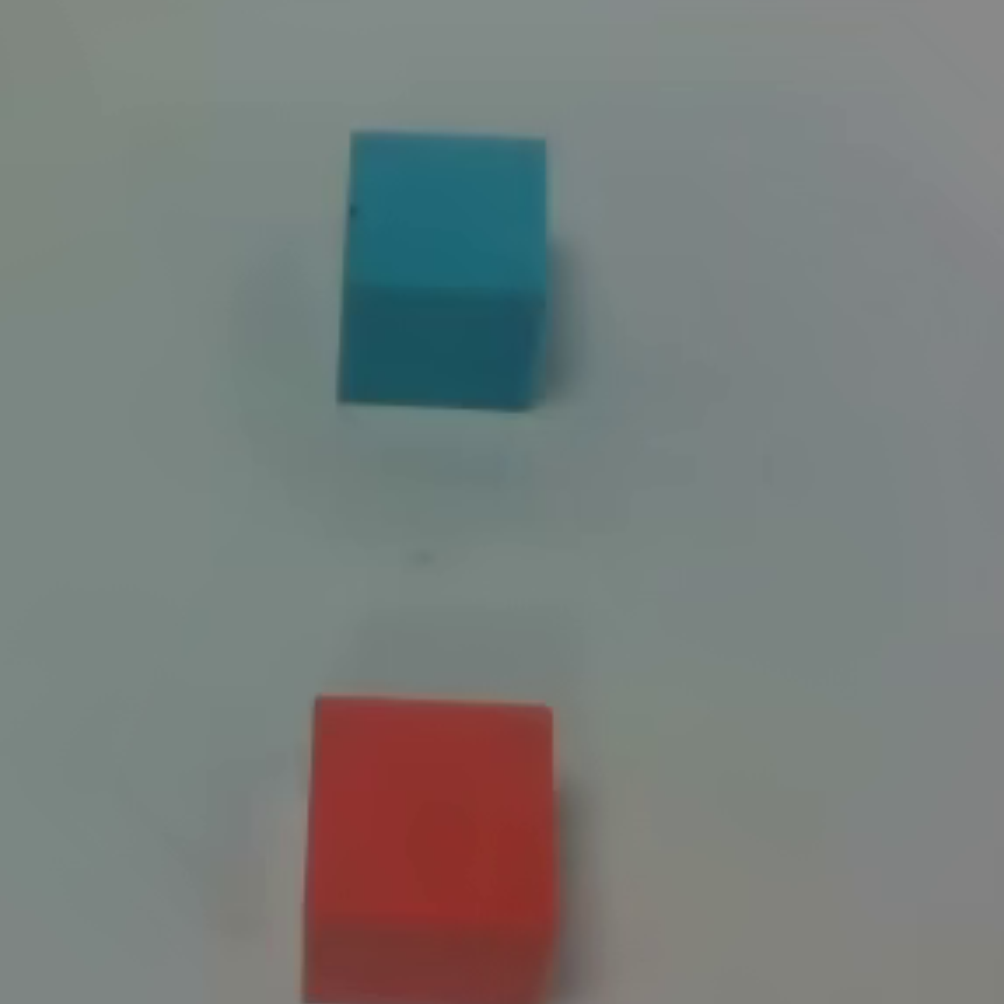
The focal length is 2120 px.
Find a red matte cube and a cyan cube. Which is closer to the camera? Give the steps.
Red matte cube: pixel (432, 876), depth: about 34.3 cm
Cyan cube: pixel (446, 257), depth: about 41.6 cm
Compare the depths: 34.3 < 41.6
Closer to the camera: red matte cube
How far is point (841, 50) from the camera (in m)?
0.501
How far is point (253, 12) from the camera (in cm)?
51.0
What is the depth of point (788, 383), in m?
0.443
